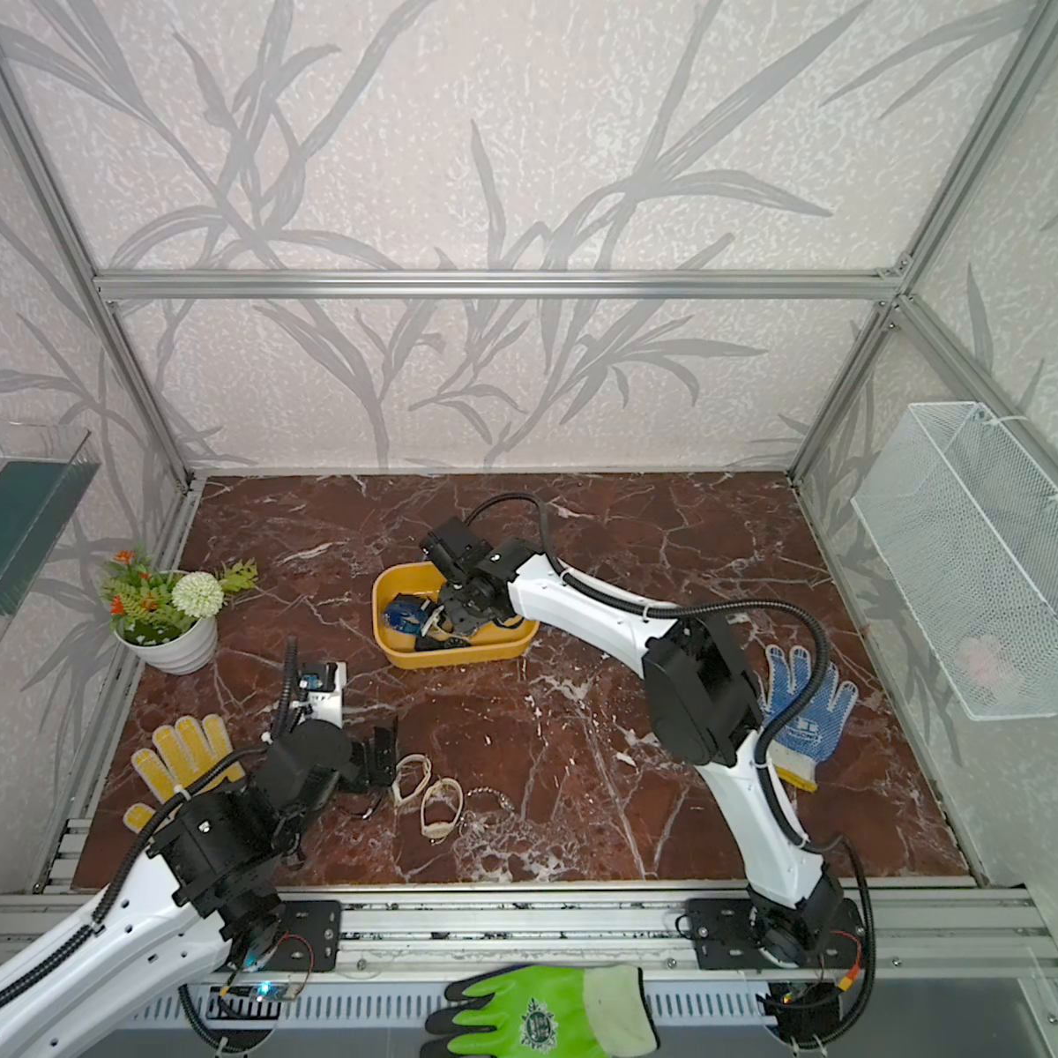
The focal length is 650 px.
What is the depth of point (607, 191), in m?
0.889
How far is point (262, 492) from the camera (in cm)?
121.8
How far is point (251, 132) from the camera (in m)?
0.825
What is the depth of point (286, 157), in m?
0.848
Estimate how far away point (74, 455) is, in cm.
74.8
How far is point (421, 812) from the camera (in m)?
0.824
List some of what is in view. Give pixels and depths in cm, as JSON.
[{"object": "silver chain bracelet watch", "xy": [505, 801], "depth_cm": 84.4}, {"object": "potted artificial flower plant", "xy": [169, 623], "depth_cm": 90.1}, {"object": "horizontal aluminium frame bar", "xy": [825, 284], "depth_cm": 95.6}, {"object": "green work glove", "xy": [517, 1010], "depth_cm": 69.0}, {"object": "white wire mesh basket", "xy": [998, 608], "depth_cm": 79.9}]
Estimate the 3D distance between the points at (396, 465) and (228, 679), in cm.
51.3
